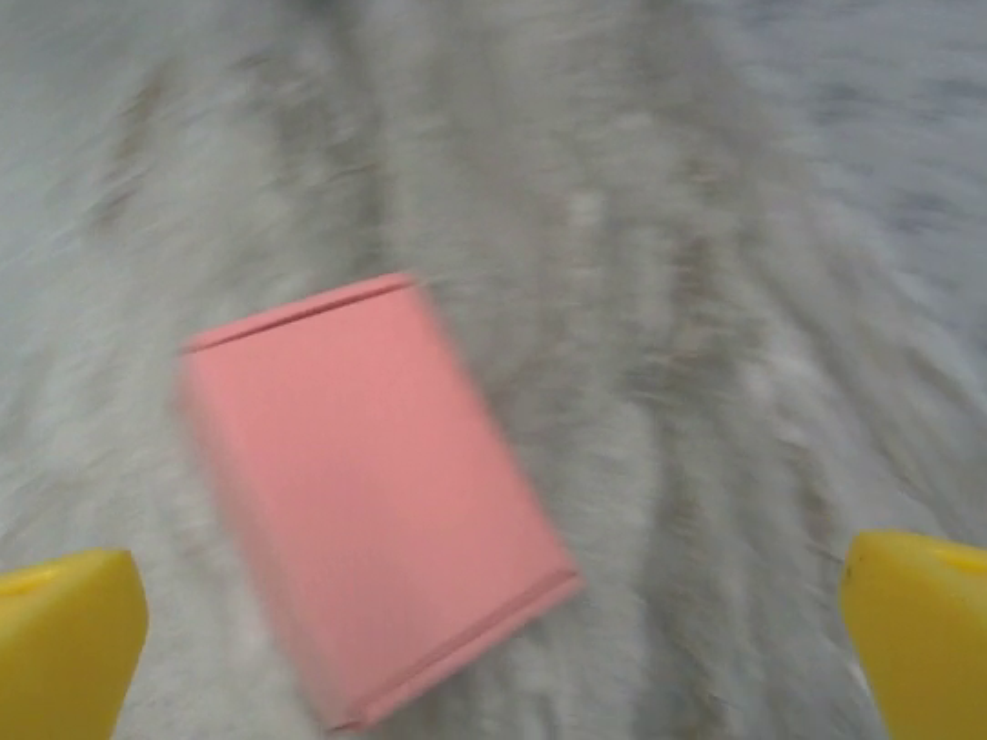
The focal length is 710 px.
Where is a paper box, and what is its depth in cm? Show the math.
Position in the image: (363, 485)
Edge pixels: (266, 311), (460, 667)
Size in pixels = √((460 − 266)² + (667 − 311)²) = 405 px
True size ≈ 15.4 cm
Depth = focal length × true size / size in pixels = 710 × 15.4 / 405 = 27.0 cm
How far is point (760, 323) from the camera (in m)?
0.475
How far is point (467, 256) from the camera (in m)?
0.405
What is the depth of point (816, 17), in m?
0.610
